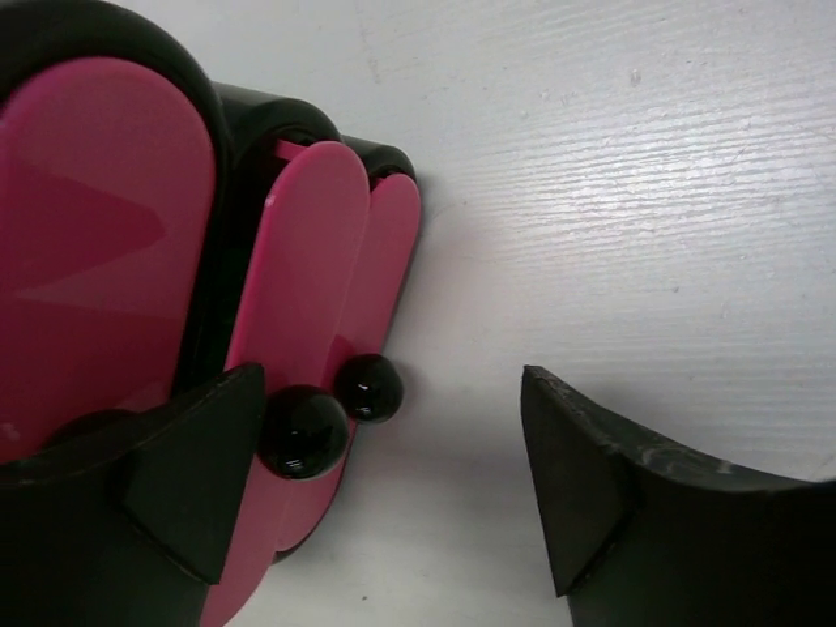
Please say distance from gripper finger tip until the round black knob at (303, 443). 3.5 cm
